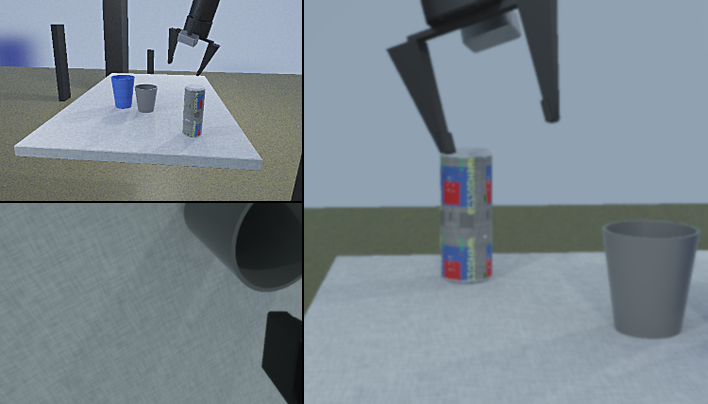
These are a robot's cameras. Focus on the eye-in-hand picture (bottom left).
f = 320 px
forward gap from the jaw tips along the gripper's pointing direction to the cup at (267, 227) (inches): 6.3
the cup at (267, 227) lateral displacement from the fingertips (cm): right by 11.5
